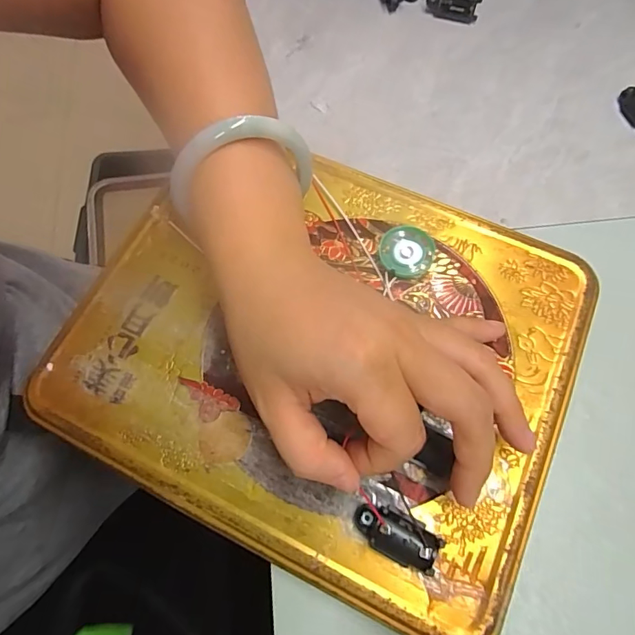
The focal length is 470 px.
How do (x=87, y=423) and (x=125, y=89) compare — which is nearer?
(x=87, y=423)

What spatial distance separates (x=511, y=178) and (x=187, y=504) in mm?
246

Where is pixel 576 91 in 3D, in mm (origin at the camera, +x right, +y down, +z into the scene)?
(166, -145, 293)

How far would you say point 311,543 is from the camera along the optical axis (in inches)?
7.81

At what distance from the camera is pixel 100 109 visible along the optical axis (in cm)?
152.2

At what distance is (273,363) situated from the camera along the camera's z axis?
0.175 m

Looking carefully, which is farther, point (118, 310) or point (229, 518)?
point (118, 310)

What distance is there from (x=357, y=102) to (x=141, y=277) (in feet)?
0.568

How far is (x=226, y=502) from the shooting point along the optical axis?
0.679 feet

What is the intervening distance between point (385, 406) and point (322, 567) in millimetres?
82

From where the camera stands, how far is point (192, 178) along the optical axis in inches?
7.98

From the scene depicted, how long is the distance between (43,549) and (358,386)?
0.283 m

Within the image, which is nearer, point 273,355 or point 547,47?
point 273,355

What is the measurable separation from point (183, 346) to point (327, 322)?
0.318ft

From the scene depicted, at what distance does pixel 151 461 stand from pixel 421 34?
32.1cm

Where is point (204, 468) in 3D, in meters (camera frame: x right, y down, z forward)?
(-0.050, 0.068, 0.214)

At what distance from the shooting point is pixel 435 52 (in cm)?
31.4

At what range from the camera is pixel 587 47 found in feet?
0.999

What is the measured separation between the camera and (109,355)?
9.29 inches

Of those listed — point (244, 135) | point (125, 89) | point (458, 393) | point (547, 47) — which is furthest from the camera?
point (125, 89)

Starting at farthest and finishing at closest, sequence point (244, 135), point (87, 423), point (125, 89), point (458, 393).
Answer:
point (125, 89)
point (87, 423)
point (244, 135)
point (458, 393)

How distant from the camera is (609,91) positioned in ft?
0.955

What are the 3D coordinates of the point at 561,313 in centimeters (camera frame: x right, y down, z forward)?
(12.1, -0.2, 22.9)
